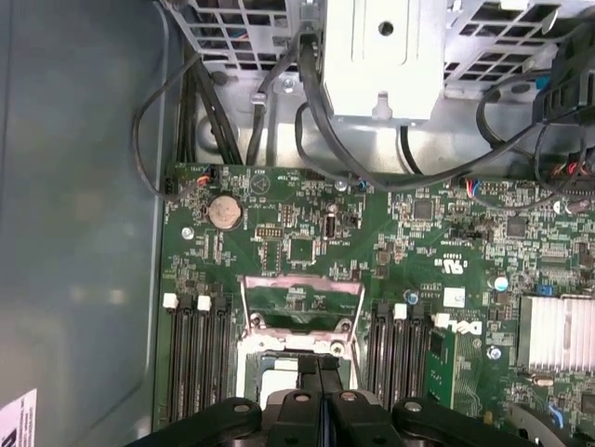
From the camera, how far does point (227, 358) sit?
230 millimetres

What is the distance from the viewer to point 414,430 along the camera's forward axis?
102 mm

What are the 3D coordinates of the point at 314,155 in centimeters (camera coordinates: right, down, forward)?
(1.3, -4.7, 24.4)

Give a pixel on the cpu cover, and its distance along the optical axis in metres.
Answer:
(302, 280), 0.229 metres

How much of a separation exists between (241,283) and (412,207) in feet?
0.377

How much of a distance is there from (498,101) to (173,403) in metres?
0.289

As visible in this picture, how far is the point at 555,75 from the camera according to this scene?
0.174m

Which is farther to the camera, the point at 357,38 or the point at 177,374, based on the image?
the point at 177,374

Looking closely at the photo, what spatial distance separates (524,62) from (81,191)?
0.237m

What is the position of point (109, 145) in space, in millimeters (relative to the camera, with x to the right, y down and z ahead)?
(-87, -38, 171)

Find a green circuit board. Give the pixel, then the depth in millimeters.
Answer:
(297, 214), 231 millimeters

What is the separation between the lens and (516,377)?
0.742 ft

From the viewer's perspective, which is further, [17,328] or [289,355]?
[289,355]

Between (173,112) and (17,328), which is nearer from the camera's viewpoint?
(17,328)

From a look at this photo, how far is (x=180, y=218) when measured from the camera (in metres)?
0.233

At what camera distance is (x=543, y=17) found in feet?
0.536

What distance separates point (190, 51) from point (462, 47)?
15.3cm

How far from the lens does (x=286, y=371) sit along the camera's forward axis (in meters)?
0.223

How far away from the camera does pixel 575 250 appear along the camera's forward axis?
0.225m
